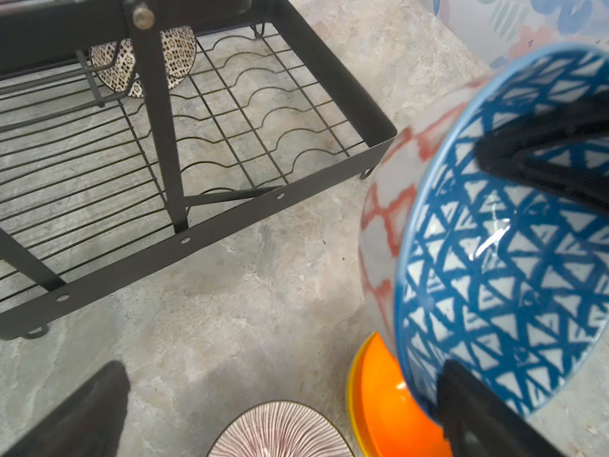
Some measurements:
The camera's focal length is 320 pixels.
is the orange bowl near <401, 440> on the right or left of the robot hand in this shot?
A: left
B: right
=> B
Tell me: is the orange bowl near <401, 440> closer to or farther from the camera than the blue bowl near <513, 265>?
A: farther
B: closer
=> A
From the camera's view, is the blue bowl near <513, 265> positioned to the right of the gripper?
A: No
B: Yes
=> B
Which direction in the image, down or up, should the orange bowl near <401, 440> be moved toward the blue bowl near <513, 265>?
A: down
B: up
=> B
